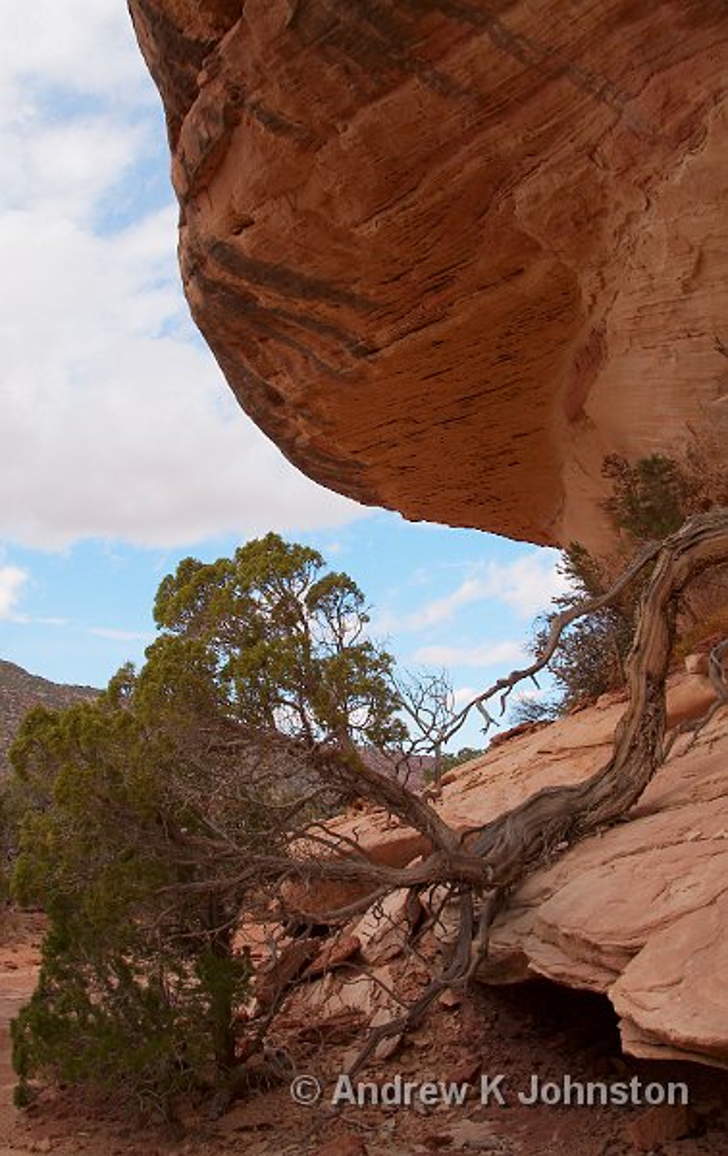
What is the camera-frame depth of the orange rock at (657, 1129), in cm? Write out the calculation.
Edge pixels: (629, 1140), (692, 1111)
Real size across the line of sight ≈ 39.1 cm
Size in pixels = √((692 - 629)² + (1140 - 1111)²) = 69 px
Focal length ≈ 1030 px
Distance from the camera = focal length · real size / size in pixels = 1030 · 39.1 / 69 = 583.7 cm
